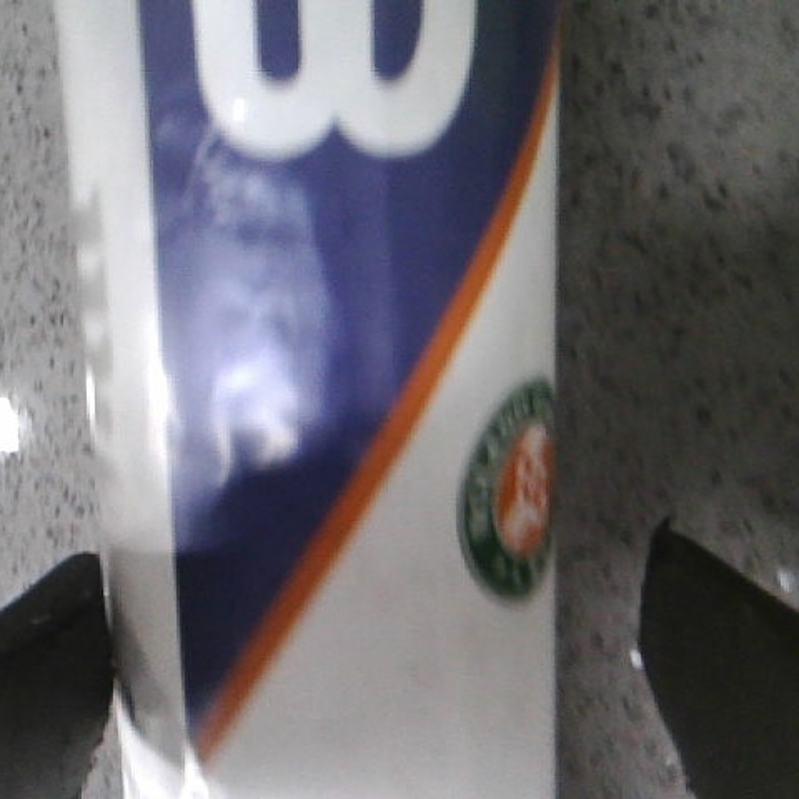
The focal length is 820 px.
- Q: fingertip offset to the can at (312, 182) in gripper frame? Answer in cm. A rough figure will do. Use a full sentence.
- Relative to the gripper's fingertips, the can at (312, 182) is positioned 1 cm to the left, 6 cm up and 2 cm back.
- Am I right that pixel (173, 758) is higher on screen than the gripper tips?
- No.
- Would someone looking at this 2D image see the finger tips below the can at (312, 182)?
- Yes.
